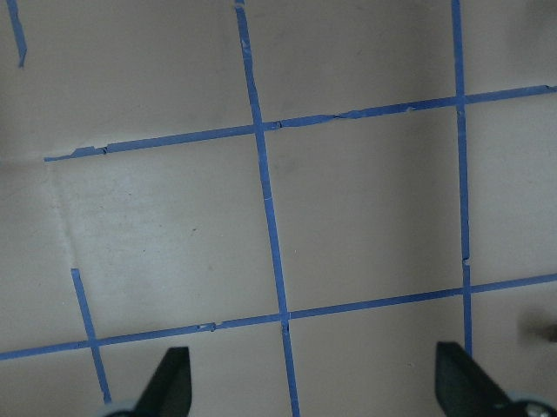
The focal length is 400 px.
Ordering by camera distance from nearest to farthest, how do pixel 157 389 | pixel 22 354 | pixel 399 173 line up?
pixel 157 389 → pixel 399 173 → pixel 22 354

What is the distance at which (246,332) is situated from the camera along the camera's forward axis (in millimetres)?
523

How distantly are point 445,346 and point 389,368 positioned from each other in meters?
0.448

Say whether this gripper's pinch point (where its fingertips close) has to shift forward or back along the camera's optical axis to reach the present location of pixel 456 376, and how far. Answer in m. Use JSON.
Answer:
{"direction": "back", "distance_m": 0.033}

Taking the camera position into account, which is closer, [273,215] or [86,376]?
[273,215]

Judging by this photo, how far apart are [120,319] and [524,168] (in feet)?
1.752

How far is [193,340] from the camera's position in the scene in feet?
1.714

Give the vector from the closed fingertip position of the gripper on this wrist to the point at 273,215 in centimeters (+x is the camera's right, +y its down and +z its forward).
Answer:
(-1.9, -5.2, 32.9)

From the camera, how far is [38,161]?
465 mm

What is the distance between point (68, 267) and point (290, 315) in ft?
0.923

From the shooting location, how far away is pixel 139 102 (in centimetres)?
45.4

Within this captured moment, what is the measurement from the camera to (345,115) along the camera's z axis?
467mm

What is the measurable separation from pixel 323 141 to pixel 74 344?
1.329 feet

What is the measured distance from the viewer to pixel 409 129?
473mm

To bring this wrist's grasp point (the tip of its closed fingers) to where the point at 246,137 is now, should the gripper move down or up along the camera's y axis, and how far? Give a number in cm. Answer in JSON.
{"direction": "up", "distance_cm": 14.1}

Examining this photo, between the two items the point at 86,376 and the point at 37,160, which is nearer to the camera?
the point at 37,160

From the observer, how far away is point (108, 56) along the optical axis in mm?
442

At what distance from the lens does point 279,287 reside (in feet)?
1.677

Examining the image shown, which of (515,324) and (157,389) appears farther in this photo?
(515,324)

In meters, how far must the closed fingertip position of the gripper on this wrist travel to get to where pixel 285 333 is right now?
0.379

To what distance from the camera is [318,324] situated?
20.67 inches

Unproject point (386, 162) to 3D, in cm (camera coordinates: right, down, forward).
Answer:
(12.8, -5.6, 48.1)

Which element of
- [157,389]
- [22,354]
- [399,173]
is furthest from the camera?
[22,354]

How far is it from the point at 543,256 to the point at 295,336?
0.336m

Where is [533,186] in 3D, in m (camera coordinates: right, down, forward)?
(0.312, -0.029, 0.496)

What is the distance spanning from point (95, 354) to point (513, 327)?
0.552m

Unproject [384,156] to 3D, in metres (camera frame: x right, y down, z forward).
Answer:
(0.124, -0.063, 0.479)
